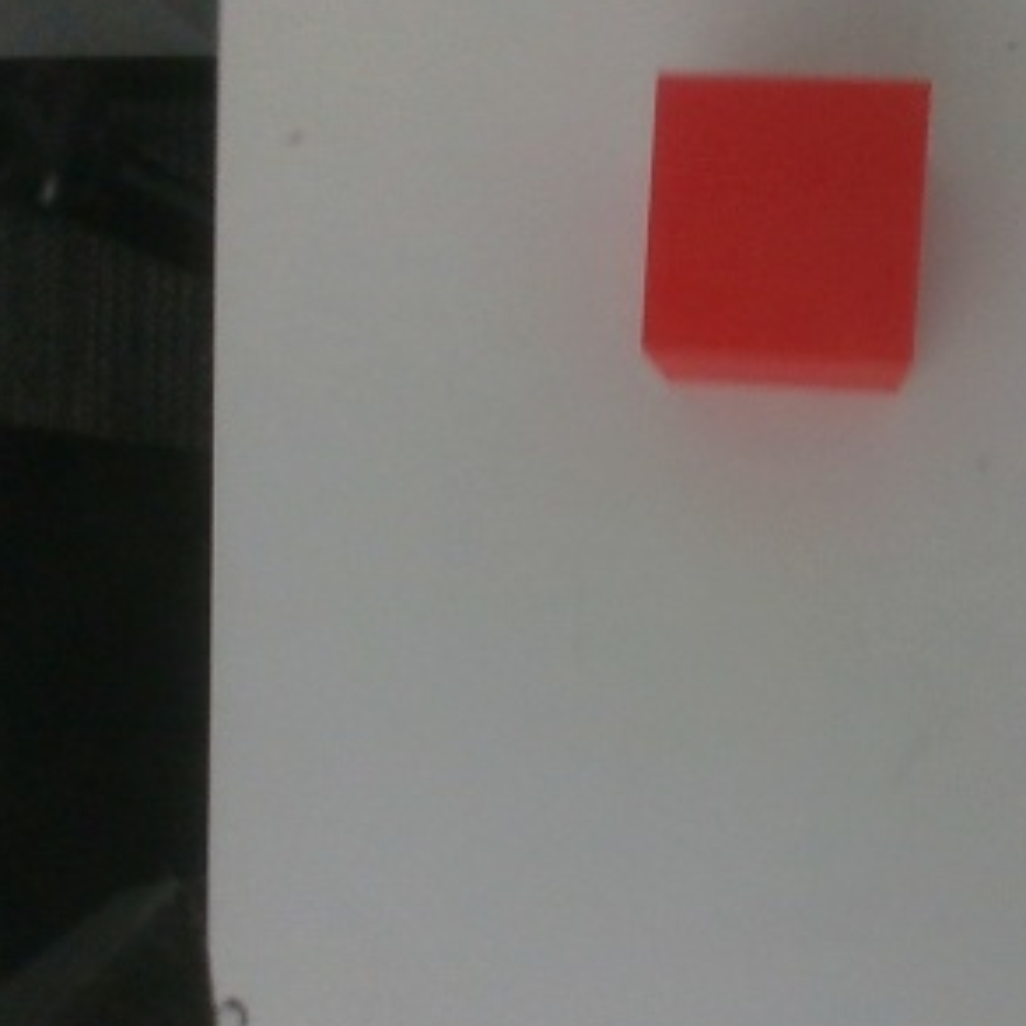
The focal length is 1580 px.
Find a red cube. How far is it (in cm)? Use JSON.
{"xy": [789, 152], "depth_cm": 27.0}
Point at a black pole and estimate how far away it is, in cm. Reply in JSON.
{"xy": [19, 148], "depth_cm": 38.7}
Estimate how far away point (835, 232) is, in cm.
27.0
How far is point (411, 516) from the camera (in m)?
0.335
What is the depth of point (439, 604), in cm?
33.4
